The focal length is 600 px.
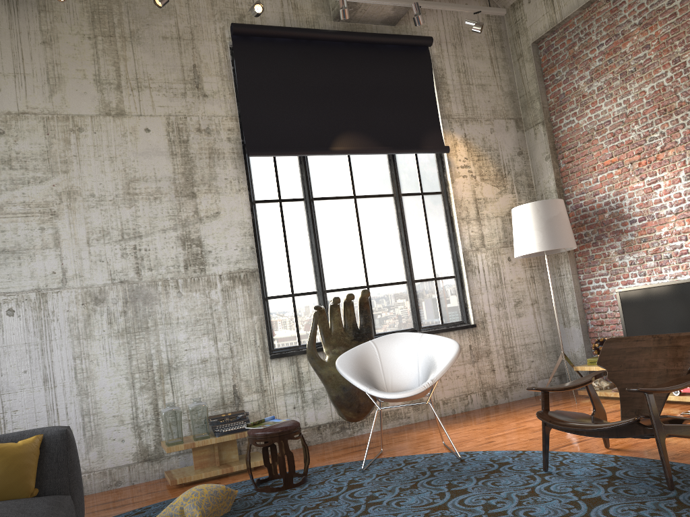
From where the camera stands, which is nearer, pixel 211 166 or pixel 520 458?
pixel 520 458

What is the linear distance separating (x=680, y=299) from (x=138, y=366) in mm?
5190

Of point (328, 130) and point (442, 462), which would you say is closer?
point (442, 462)

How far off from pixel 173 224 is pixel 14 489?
3.43 m

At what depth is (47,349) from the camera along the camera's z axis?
5.34 m

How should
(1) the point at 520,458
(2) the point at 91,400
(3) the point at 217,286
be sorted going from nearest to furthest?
(1) the point at 520,458 < (2) the point at 91,400 < (3) the point at 217,286

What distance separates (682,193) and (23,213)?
6292 millimetres

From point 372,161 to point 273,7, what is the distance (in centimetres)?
202

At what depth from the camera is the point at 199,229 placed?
19.7 feet

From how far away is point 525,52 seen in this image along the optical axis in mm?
7603

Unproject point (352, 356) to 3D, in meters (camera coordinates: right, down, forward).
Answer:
(0.07, 0.68, 5.18)

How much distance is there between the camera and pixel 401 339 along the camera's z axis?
211 inches

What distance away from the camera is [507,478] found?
3.95 metres

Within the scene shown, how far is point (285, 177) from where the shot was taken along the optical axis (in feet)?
21.4

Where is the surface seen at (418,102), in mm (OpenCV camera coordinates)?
(877, -2103, 7166)

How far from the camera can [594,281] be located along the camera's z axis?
706 cm

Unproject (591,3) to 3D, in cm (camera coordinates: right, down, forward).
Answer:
(276, -308, 670)

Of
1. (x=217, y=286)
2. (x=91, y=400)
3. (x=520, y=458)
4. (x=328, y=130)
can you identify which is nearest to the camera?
(x=520, y=458)

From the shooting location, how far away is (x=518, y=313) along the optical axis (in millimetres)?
7340

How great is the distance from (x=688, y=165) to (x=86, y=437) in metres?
6.24

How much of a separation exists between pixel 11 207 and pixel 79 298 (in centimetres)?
101

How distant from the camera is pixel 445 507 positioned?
139 inches

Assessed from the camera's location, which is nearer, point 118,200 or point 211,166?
point 118,200
